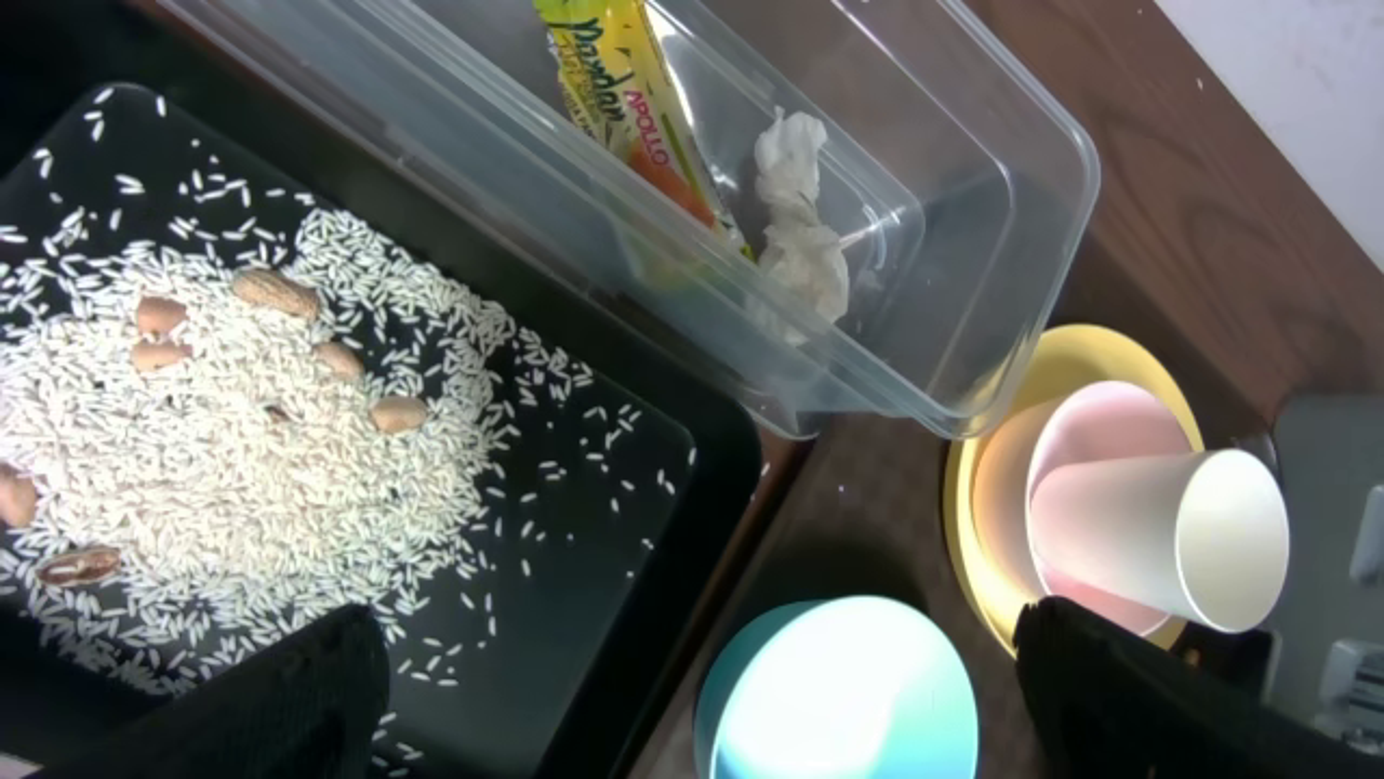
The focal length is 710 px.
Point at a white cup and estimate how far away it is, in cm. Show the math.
Pixel: (1160, 529)
Edges: (1160, 457), (1160, 609)
Span in pixels = 609 - 457 = 152 px
Real span ~ 6.3 cm
Depth = focal length * real span / span in pixels = 710 * 6.3 / 152 = 29.4 cm
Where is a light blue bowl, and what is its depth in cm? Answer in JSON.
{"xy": [837, 700], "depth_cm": 30.6}
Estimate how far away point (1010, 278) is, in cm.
26.3
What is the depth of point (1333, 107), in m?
0.45
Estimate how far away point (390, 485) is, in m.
0.25
